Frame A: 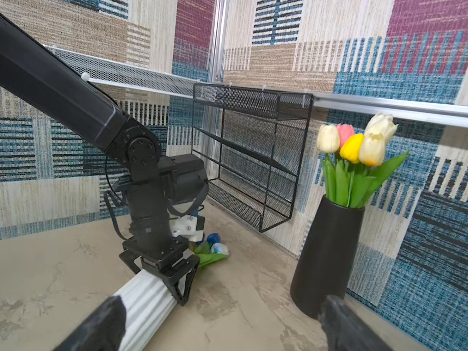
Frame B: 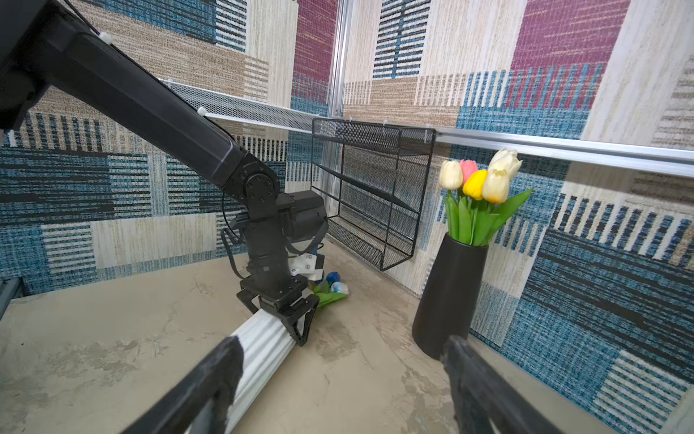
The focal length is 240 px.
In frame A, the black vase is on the right.
